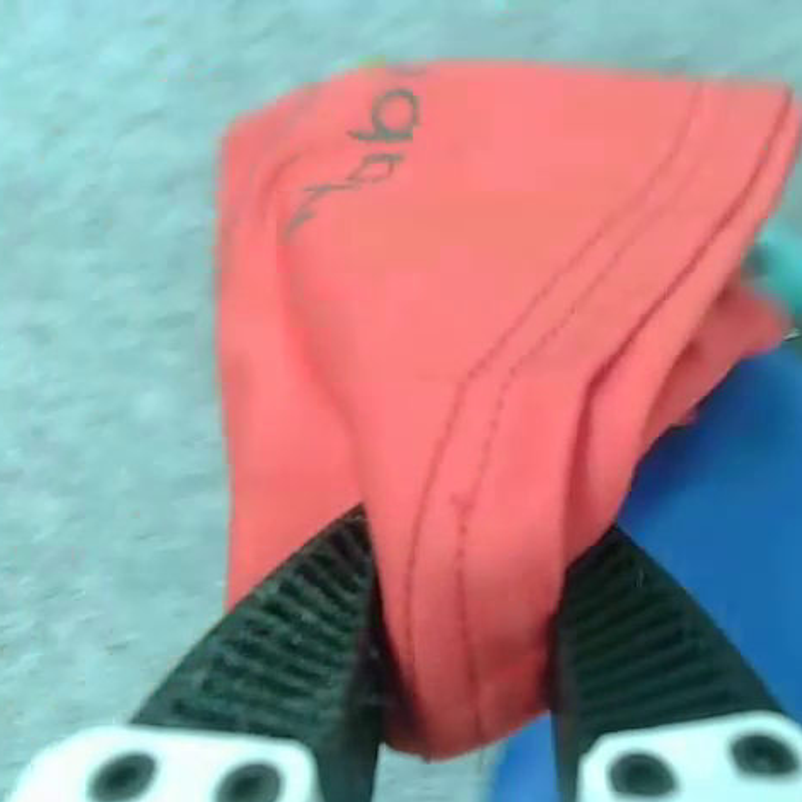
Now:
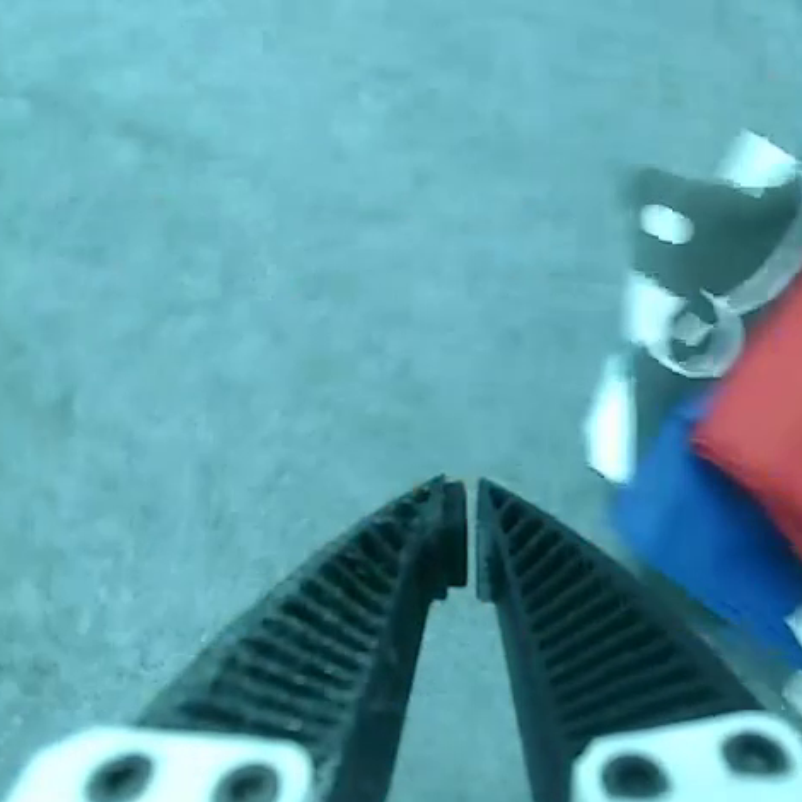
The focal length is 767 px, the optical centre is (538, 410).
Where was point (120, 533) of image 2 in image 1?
out of view
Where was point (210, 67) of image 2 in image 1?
out of view
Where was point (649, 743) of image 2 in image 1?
on the gripper
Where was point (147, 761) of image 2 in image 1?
on the gripper
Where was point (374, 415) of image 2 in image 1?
hidden
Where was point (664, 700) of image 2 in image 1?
on the gripper
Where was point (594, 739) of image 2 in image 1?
on the gripper
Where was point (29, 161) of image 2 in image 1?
out of view
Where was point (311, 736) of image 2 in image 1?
on the gripper
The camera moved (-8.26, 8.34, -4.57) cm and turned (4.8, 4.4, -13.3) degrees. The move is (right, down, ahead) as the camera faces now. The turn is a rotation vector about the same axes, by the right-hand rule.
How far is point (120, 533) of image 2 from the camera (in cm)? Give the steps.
Match in image 1: out of view, so can't triangulate
Depth ~ 25.7 cm
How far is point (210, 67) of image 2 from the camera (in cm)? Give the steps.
Match in image 1: out of view, so can't triangulate
Depth ~ 27.4 cm
